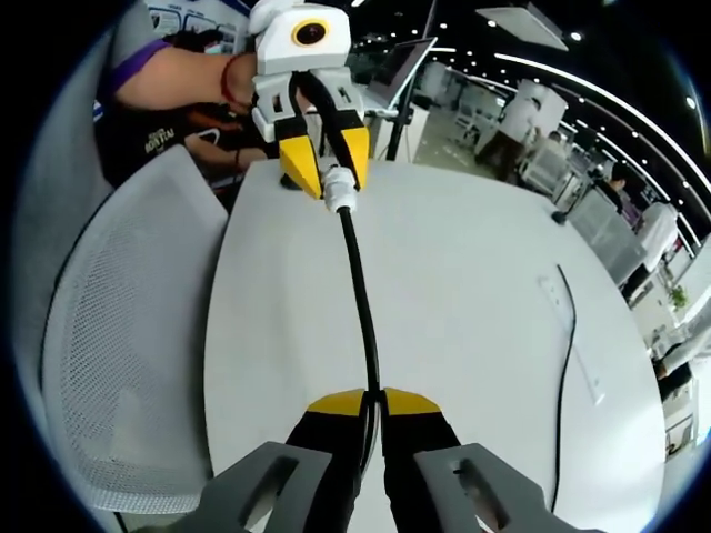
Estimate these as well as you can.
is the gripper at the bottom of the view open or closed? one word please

closed

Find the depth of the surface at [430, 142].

I'd say 11 ft.

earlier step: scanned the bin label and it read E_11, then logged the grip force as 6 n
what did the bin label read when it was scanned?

the bin label read E_11.

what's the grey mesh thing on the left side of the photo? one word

chair

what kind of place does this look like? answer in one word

office

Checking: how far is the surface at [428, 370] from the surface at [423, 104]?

Looks like 19 ft.

